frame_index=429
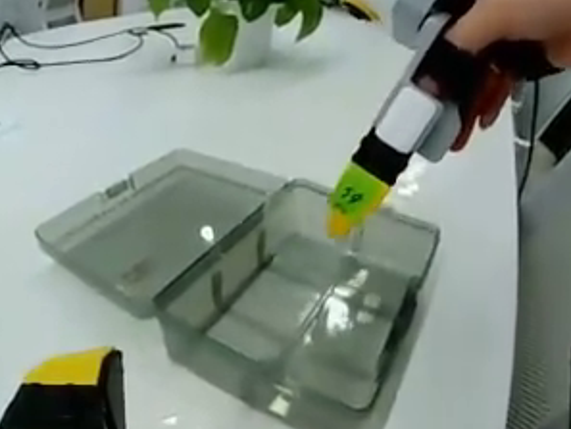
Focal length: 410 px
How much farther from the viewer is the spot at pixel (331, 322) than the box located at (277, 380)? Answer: About 0.08 m
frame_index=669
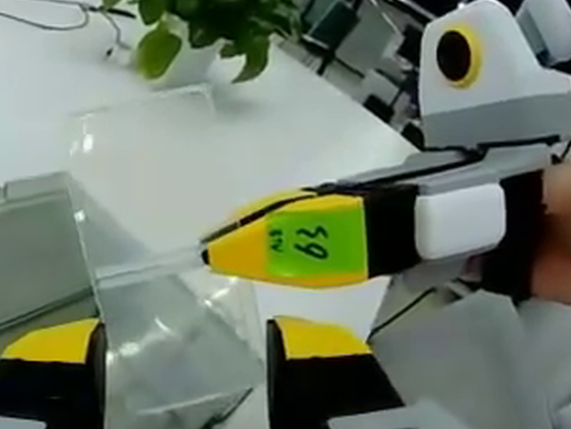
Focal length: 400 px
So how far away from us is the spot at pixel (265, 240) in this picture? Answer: About 0.12 m
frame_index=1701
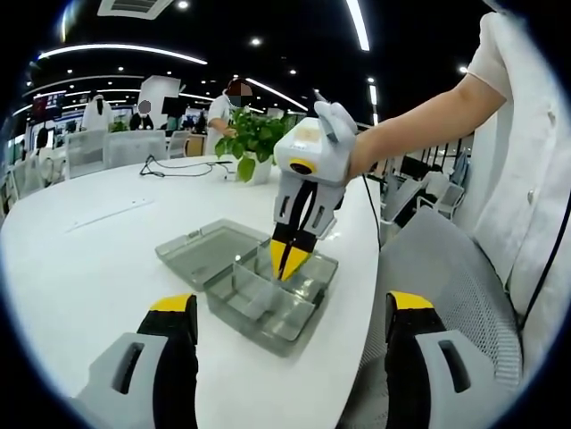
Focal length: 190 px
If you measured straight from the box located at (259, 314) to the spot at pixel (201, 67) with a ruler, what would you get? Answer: About 5.47 m
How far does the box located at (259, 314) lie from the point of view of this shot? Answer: About 0.21 m
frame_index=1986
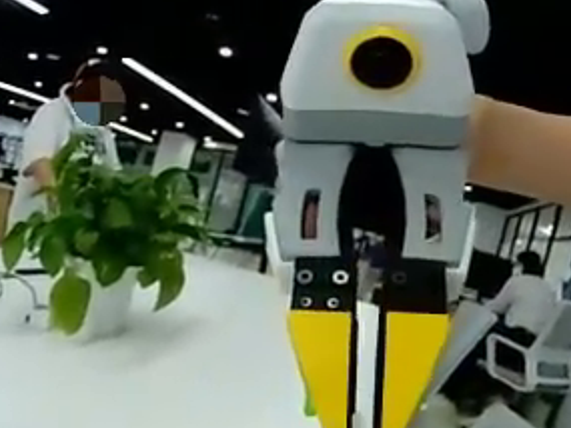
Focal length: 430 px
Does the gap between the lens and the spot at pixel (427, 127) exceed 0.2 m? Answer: No
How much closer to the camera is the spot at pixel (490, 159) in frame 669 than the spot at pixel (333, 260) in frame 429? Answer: 0.16 m
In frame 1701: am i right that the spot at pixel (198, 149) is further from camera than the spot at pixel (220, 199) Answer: Yes
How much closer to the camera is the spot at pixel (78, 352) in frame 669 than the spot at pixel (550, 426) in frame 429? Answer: 0.10 m
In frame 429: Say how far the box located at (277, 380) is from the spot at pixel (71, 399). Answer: About 0.11 m
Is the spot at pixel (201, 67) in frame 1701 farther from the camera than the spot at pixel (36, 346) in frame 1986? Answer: Yes
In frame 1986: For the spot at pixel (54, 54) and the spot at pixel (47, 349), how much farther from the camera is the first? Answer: About 4.17 m
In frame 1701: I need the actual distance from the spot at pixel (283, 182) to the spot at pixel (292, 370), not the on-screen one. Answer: About 0.22 m
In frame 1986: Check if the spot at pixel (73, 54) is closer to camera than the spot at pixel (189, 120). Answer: Yes
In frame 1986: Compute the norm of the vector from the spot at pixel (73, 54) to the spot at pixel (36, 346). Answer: About 5.39 m
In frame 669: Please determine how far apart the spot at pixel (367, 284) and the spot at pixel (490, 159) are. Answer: About 0.41 m
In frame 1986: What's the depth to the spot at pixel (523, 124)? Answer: About 0.26 m
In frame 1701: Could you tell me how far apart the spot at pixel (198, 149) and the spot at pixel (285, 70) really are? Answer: About 2.89 m
